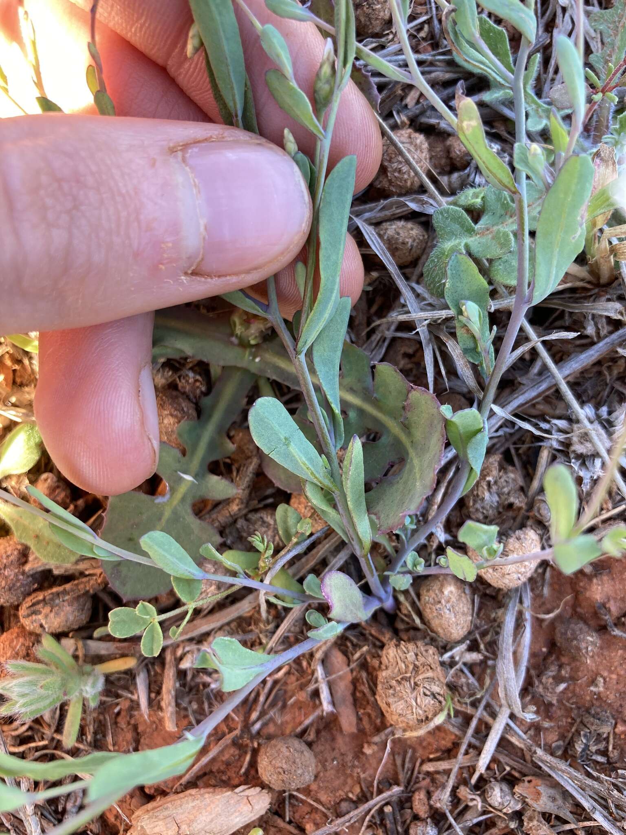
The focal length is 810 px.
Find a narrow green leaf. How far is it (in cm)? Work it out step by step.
Location: (331, 247)
Opposite edges: (304, 352), (345, 157)
Span in pixels = sqrt((345 - 304)^2 + (352 - 157)^2) = 199 px
Physical span ≈ 2.1 cm
Depth = focal length * physical span / span in pixels = 810 * 2.1 / 199 = 8.5 cm
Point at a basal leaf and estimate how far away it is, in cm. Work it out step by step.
Location: (360, 406)
Opposite edges: (162, 310), (435, 468)
Span in pixels = sqrt((435 - 162)^2 + (468 - 310)^2) = 315 px
Physical span ≈ 4.1 cm
Depth = focal length * physical span / span in pixels = 810 * 4.1 / 315 = 10.5 cm
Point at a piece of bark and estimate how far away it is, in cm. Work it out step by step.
Location: (340, 688)
Opposite edges: (331, 646), (351, 732)
Span in pixels = sqrt((351 - 331)^2 + (732 - 646)^2) = 88 px
Physical span ≈ 1.2 cm
Depth = focal length * physical span / span in pixels = 810 * 1.2 / 88 = 11.0 cm
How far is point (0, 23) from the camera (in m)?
0.10
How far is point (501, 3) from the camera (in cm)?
7.2
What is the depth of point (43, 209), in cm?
8.4
